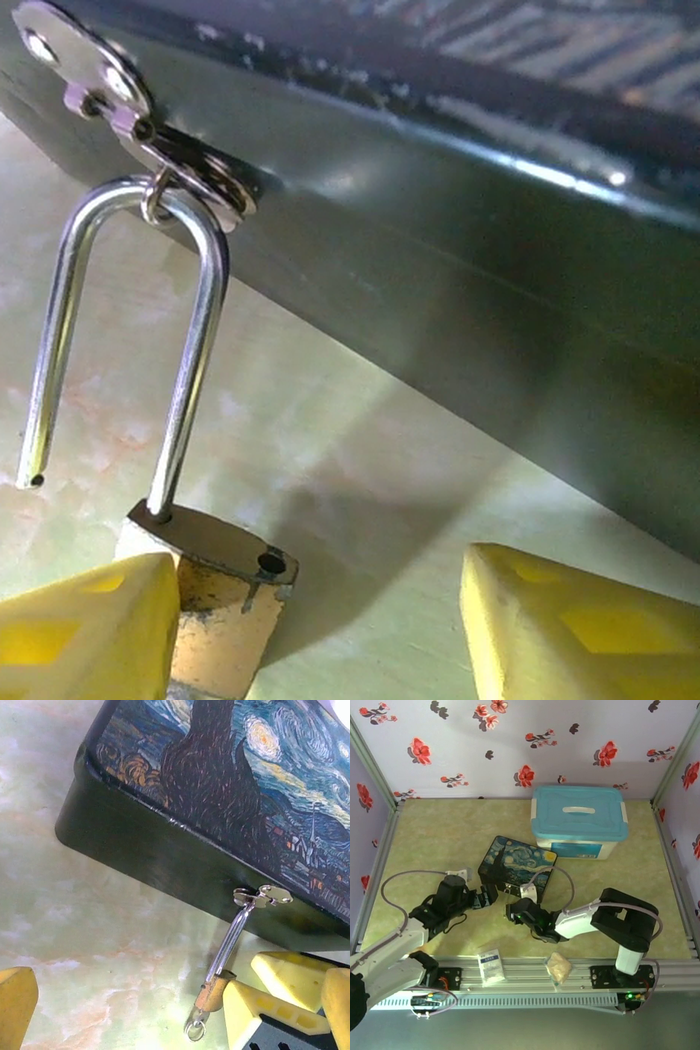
the brass padlock at pixel x=206, y=603 distance (gripper tips):
1.9 centimeters
